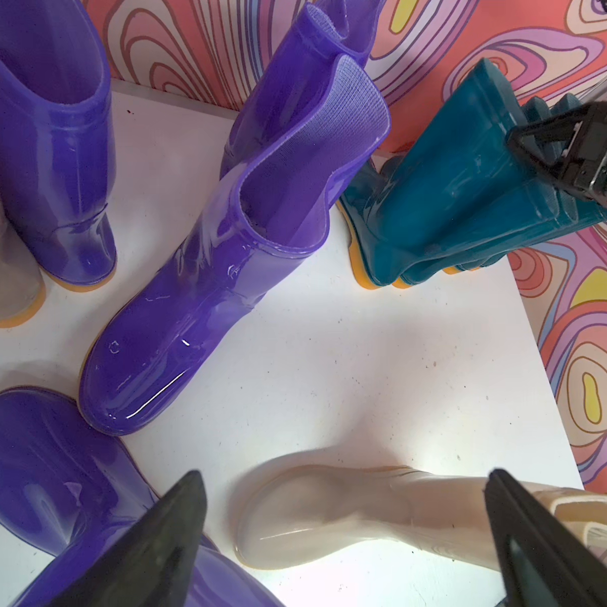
Query: I'm the arm. In my wrist camera, how far is the translucent purple rubber boot at (x=311, y=39) above or below where I'm pointing?
(1) 13.1 cm up
(2) 13.1 cm down
Result: (1)
Query: Looking down the gripper's axis, how far ahead of the tips is the translucent purple rubber boot at (x=311, y=39)?
(1) 4.7 cm
(2) 22.0 cm
(3) 10.2 cm
Result: (2)
Query: Relative to the gripper, how far over to the left or right is the translucent purple rubber boot at (x=311, y=39)?
(1) 2.3 cm right
(2) 2.3 cm left
Result: (2)
